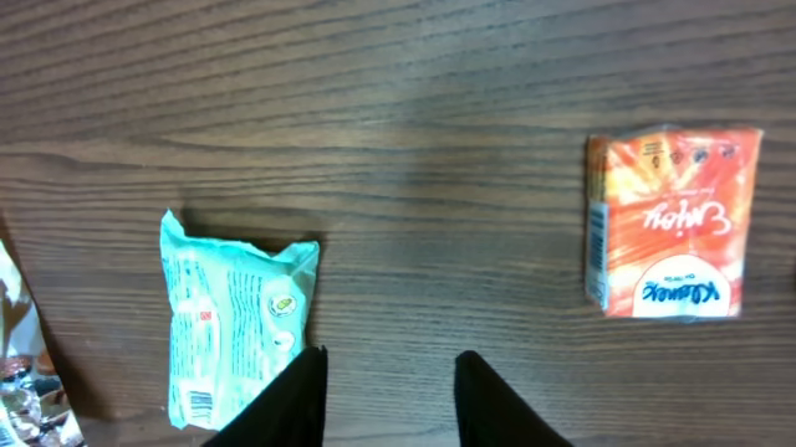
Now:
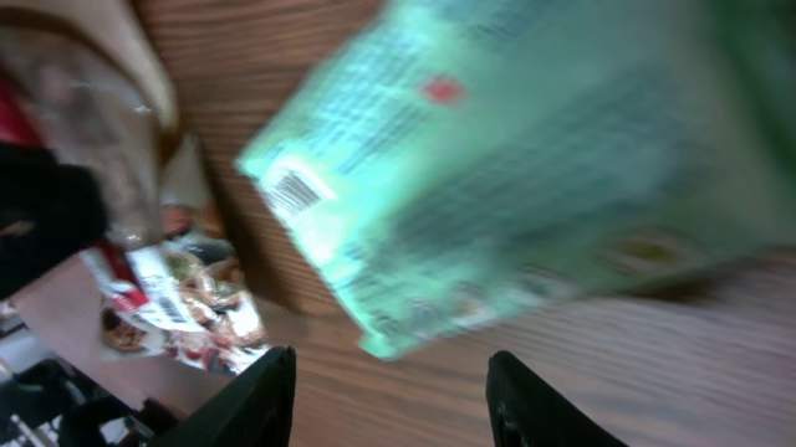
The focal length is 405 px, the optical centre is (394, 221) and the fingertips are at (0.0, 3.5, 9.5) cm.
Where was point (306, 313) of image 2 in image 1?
[118, 419]
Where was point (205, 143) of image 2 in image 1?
[43, 310]
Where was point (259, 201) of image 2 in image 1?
[86, 345]
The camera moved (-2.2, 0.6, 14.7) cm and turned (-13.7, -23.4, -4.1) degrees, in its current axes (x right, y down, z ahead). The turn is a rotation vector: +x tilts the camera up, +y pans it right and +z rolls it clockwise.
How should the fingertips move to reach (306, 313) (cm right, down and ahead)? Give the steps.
Match in image 1: (118, 419)
Lens distortion: small
With the camera's turn undone = (118, 419) rotated by (13.7, 23.4, 4.1) degrees = (320, 278)
Disparity in y = 278 - 313 = -35 px
Pixels from centre = 278 - 221 = 57 px
Depth = (focal length * move down - pixels from centre * move ahead) / disparity = (405 * 0.6 - 57 * 14.7) / (-35) = (243 - 837.9) / (-35) = -594.9 / (-35) = 17.0 cm
Right of the camera = (x - centre x) * depth / focal length = (306 - 394) * 17.0 / 405 = -3.7 cm
Down from the camera = (y - centre y) * depth / focal length = (313 - 221) * 17.0 / 405 = 3.9 cm
From the fingertips = (right, down, depth) - fingertips = (-3.7, 3.9, 17.0) - (0.0, 3.5, 9.5) = (-3.7, 0.4, 7.5) cm
Between the fingers? no
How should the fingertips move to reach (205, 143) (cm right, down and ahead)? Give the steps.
Match in image 1: (43, 310)
Lens distortion: small
With the camera's turn undone = (43, 310) rotated by (13.7, 23.4, 4.1) degrees = (268, 188)
Disparity in x = 268 - 205 = 63 px
Pixels from centre = 268 - 394 = -126 px
Depth = (focal length * move right - pixels from centre * move ahead) / disparity = (405 * (-2.2) - (-126) * 14.7) / 63 = (-891 - (-1852.2)) / 63 = 961.2 / 63 = 15.3 cm
Right of the camera = (x - centre x) * depth / focal length = (205 - 394) * 15.3 / 405 = -7.1 cm
Down from the camera = (y - centre y) * depth / focal length = (143 - 221) * 15.3 / 405 = -2.9 cm
From the fingertips = (right, down, depth) - fingertips = (-7.1, -2.9, 15.3) - (0.0, 3.5, 9.5) = (-7.1, -6.4, 5.8) cm
Between the fingers? no
